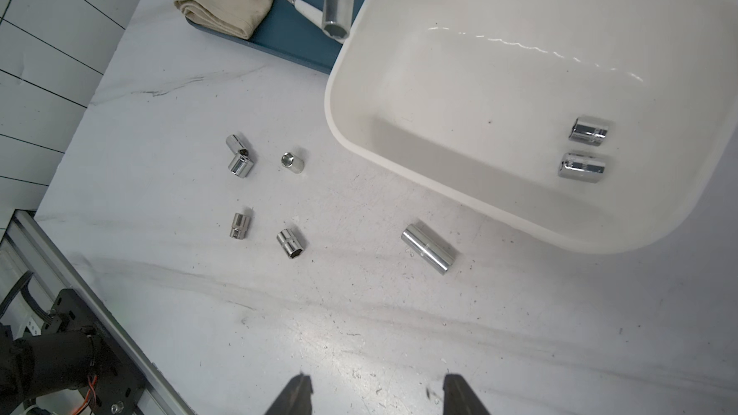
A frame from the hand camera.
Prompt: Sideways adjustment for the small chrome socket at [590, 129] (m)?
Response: Roughly 0.16 meters right for the small chrome socket at [590, 129].

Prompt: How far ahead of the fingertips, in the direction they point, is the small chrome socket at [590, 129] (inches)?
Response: Roughly 6 inches ahead of the tips.

